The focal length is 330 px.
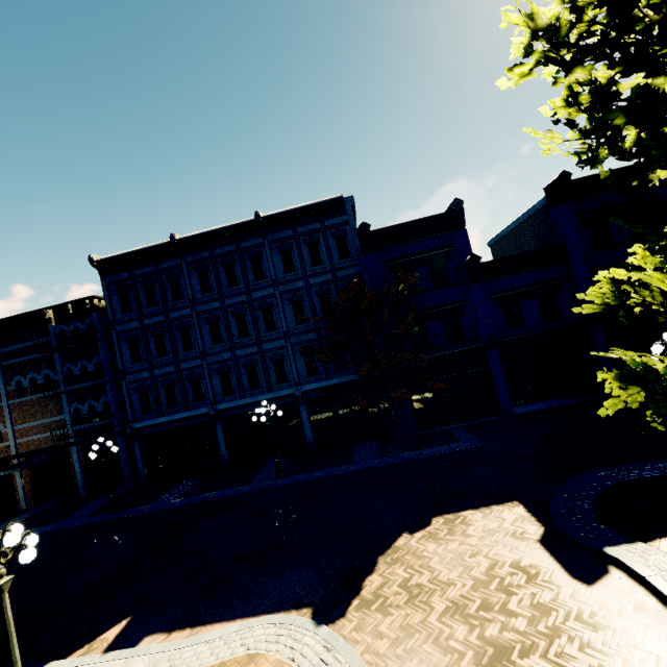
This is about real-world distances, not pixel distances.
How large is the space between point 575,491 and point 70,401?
1022 inches

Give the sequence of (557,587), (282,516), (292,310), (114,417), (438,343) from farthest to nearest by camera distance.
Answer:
(114,417), (292,310), (438,343), (282,516), (557,587)

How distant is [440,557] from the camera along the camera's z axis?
8094 millimetres

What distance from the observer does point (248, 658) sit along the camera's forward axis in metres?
6.48

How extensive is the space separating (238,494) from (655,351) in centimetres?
1589

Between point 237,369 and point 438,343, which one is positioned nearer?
point 438,343

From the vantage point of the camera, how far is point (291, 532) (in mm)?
10867

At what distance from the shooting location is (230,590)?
864cm

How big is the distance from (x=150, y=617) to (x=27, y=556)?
4.05 metres

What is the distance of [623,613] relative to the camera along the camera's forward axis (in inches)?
224

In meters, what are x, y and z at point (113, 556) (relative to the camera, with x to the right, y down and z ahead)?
(-7.96, 8.04, 12.05)

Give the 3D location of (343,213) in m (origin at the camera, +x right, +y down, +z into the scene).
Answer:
(0.55, -6.74, 18.67)

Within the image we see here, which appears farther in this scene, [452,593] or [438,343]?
[438,343]

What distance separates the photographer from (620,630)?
214 inches

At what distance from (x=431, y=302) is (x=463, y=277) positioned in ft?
6.92

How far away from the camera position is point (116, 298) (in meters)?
19.8

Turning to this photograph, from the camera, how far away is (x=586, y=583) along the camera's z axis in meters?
6.45

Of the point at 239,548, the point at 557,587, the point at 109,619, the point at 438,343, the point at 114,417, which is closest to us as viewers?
the point at 557,587

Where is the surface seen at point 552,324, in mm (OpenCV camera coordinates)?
(11409, -461, 17344)

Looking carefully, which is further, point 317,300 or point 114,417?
point 114,417

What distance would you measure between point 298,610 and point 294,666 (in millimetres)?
1394

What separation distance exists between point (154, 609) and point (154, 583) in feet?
4.35

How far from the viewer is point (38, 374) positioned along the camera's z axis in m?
21.1
